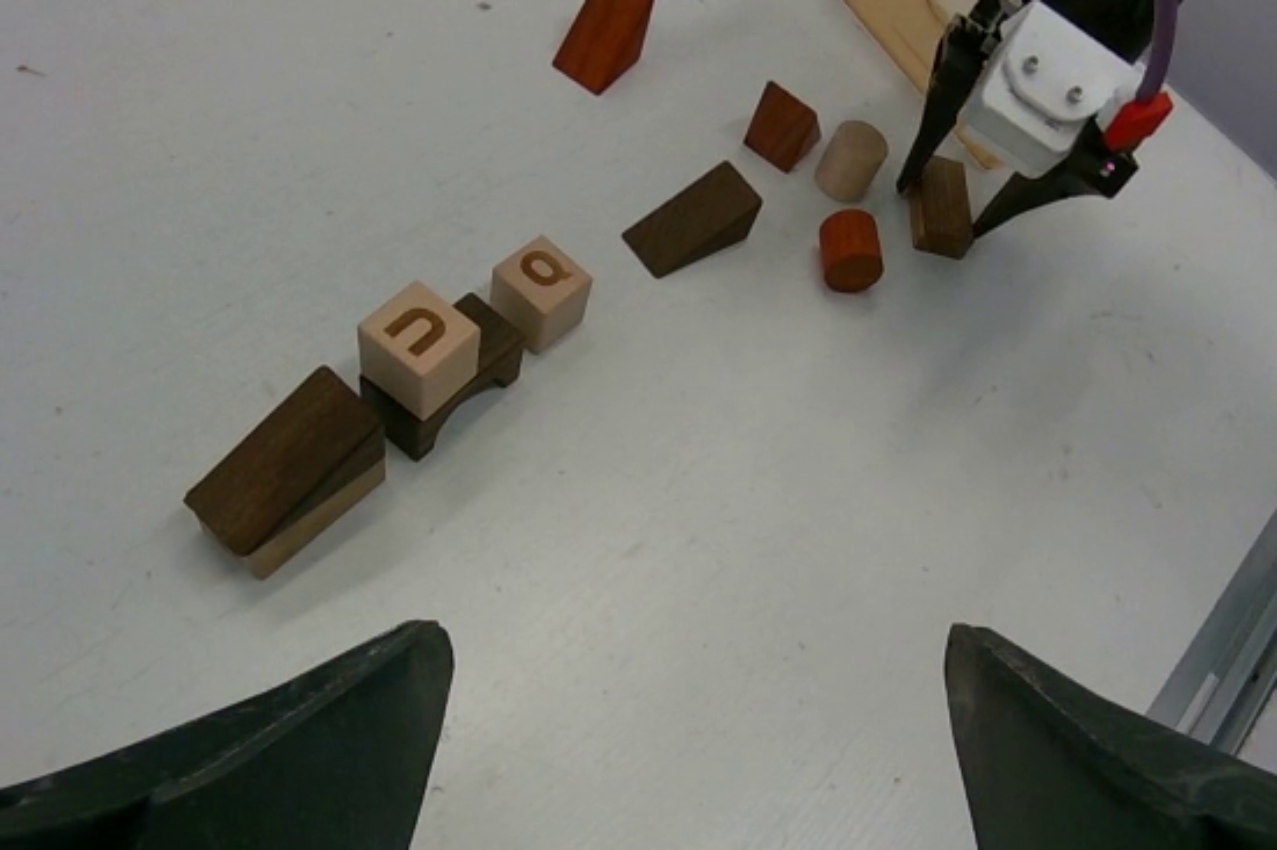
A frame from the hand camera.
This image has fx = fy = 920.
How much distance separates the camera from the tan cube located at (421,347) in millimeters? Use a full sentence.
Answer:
The tan cube located at (421,347) sits 313 millimeters from the camera.
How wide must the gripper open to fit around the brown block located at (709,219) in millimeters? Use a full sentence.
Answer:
To grasp the brown block located at (709,219), the gripper must open about 32 millimeters.
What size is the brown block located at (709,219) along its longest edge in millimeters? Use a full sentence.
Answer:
The physical length of the brown block located at (709,219) comes to roughly 65 millimeters.
